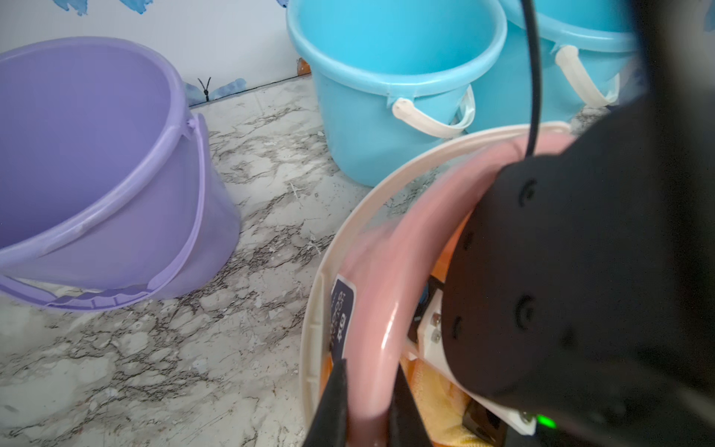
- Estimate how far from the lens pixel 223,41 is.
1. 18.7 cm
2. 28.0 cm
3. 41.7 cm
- 3.
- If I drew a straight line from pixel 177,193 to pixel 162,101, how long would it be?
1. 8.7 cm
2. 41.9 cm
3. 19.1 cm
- 1.
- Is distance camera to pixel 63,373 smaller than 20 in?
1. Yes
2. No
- 1.
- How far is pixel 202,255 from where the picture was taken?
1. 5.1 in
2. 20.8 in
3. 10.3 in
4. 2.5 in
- 3.
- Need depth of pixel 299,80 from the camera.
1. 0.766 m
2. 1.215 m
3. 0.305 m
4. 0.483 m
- 4.
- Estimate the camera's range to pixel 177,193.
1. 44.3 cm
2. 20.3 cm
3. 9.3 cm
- 2.
